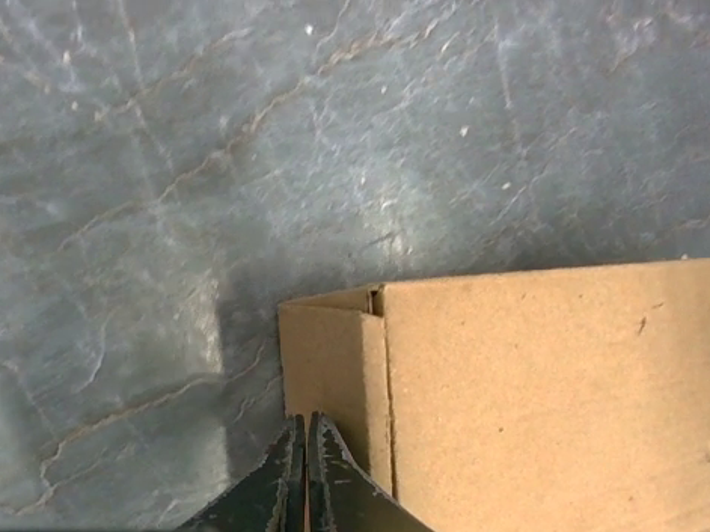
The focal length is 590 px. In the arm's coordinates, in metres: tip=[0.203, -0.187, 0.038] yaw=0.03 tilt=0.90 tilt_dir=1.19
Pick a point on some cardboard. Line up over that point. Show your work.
Cardboard: pixel (570, 406)
Where the gripper would land: (258, 414)
Gap right in the image ≈ 0.068 m
Gap up in the image ≈ 0.005 m
Image right, in the arm's axes = (cos(yaw), sin(yaw)) = (cos(0.03), sin(0.03)) = (1.000, 0.030)
Image up, in the arm's axes = (-sin(yaw), cos(yaw)) = (-0.030, 1.000)
Move = gap right · image right + gap up · image up = 0.068 · (1.000, 0.030) + 0.005 · (-0.030, 1.000) = (0.068, 0.007) m
Target = tip + move = (0.203, -0.187) + (0.068, 0.007) = (0.271, -0.180) m
Length of the move = √(0.068² + 0.007²) = 0.068 m
Lined up to begin with (within 0.02 m)? 0.068 ≥ 0.02, so no
